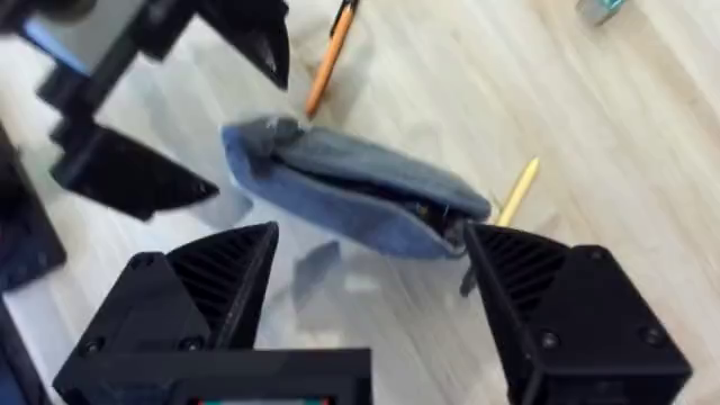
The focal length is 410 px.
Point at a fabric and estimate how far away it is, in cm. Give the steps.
Location: (376, 196)
Edge pixels: (334, 231), (367, 143)
Span in the image = √((367 - 334)² + (231 - 143)²) = 94 px
Actual span ≈ 7.9 cm
Distance = focal length × actual span / span in the image = 410 × 7.9 / 94 = 34.5 cm
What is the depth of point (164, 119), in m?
0.405
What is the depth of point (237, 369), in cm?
9.7
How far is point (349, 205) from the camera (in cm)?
31.2
